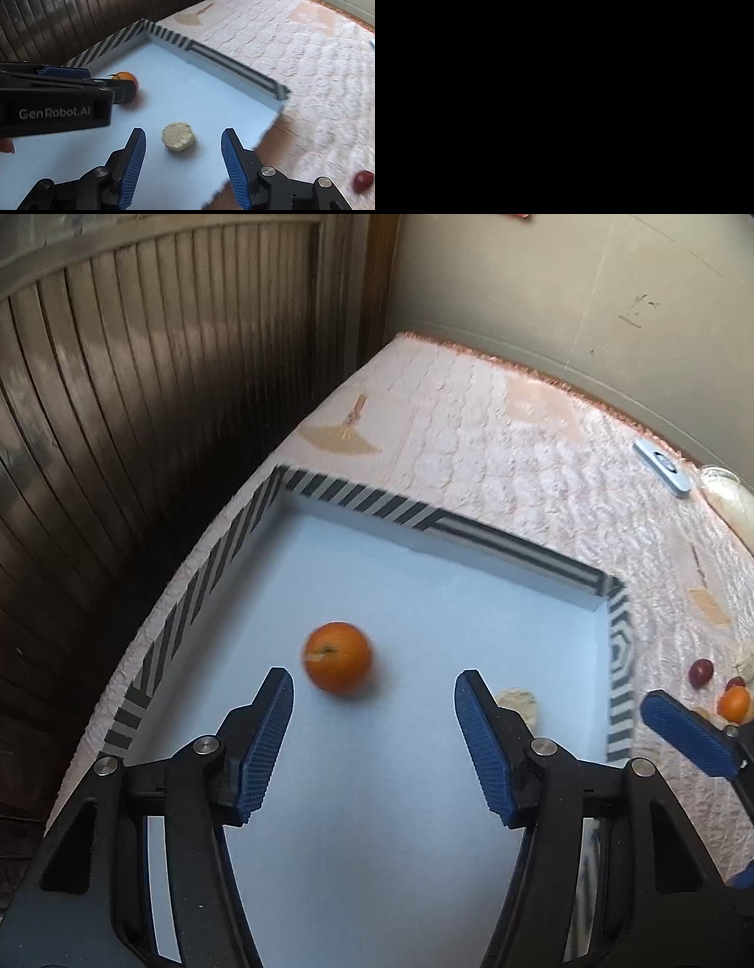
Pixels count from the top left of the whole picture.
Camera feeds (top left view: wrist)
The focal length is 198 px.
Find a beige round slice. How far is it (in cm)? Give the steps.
Pixel: (178, 136)
Edge pixels: (163, 143), (192, 129)
Size in the image = √((192 − 163)² + (143 − 129)²) = 32 px
Physical size ≈ 2.7 cm
Distance from the camera = focal length × physical size ÷ size in the image = 198 × 2.7 ÷ 32 = 16.7 cm
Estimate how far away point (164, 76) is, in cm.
24.0
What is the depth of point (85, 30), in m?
0.37
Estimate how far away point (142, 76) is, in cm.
24.3
